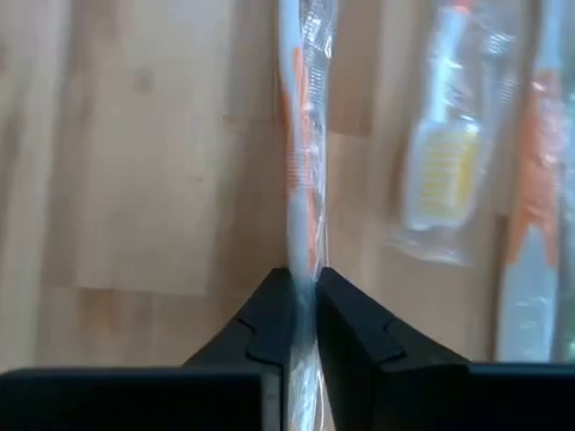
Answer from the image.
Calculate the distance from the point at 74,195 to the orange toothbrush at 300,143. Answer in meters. Roughly 0.058 m.
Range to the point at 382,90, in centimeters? Roughly 10.6 cm.
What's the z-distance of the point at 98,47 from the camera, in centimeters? Roughly 9.3 cm.
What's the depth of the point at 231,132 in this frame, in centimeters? Roughly 9.8 cm.
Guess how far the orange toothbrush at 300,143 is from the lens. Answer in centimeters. Roughly 10.1 cm.
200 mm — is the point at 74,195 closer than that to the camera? Yes.
